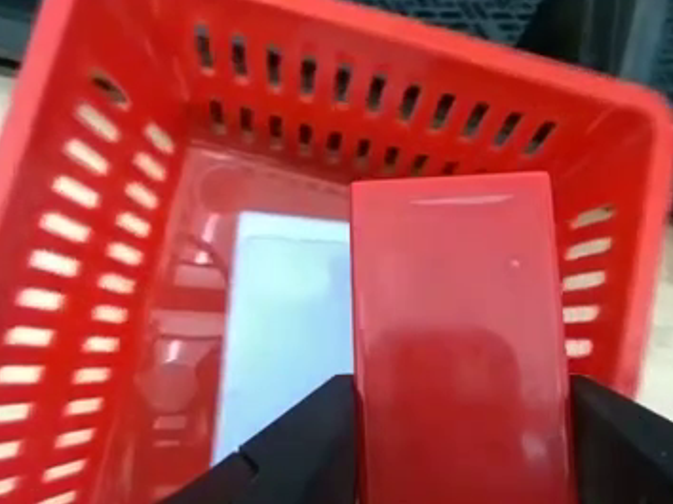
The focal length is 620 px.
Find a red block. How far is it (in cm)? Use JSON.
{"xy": [464, 465], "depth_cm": 9.5}
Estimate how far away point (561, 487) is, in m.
0.094
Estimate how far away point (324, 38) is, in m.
0.119
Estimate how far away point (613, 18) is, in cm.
14.7
